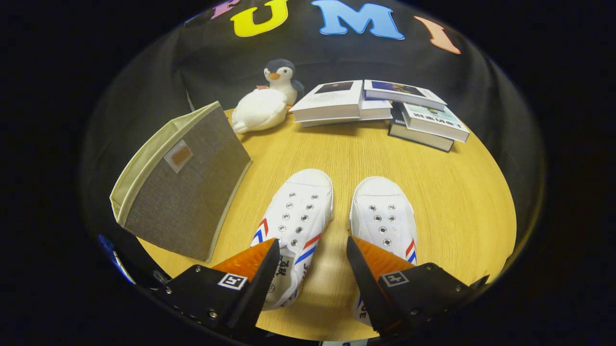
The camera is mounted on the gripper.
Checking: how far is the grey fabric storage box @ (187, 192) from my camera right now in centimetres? 17.6 centimeters
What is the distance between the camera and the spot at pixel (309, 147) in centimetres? 34.3 centimeters
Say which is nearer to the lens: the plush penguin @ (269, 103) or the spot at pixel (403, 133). the spot at pixel (403, 133)
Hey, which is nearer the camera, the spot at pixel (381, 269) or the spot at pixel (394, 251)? the spot at pixel (381, 269)
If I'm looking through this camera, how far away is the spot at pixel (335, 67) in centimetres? 49.5 centimeters
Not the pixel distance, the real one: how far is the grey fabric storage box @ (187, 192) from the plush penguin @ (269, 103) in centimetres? 32.0 centimeters
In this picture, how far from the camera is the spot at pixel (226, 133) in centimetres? 24.7 centimeters
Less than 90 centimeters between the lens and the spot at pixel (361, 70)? yes
